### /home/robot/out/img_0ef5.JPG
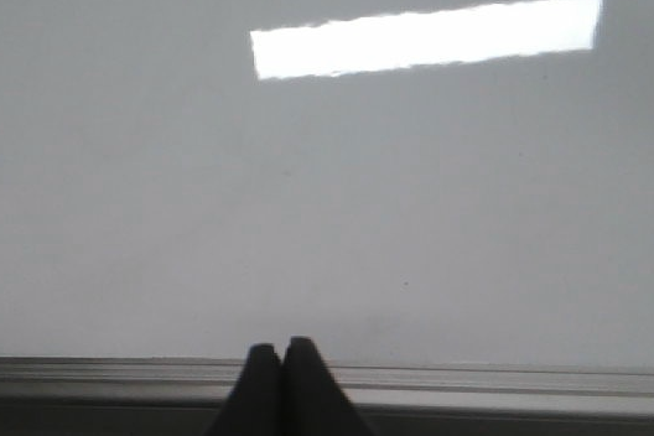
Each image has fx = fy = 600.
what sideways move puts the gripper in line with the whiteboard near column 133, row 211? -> 0.07 m to the left.
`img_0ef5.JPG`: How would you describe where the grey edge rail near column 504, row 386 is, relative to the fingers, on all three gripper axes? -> 0.09 m to the right / 0.08 m down / 0.11 m forward.
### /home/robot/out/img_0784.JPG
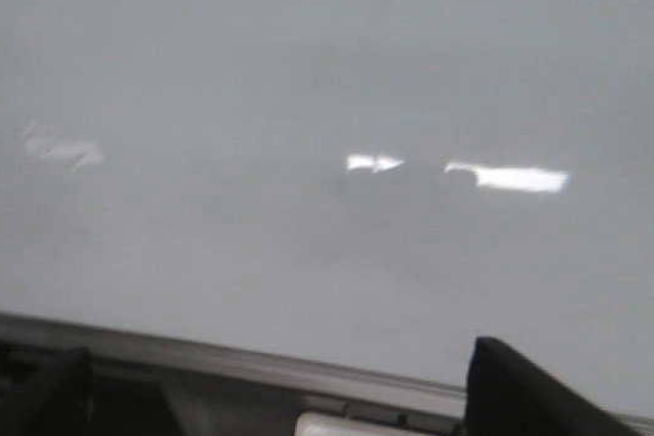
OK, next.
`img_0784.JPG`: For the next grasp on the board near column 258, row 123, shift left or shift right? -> Left.
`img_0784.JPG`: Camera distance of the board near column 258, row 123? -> 0.33 m.
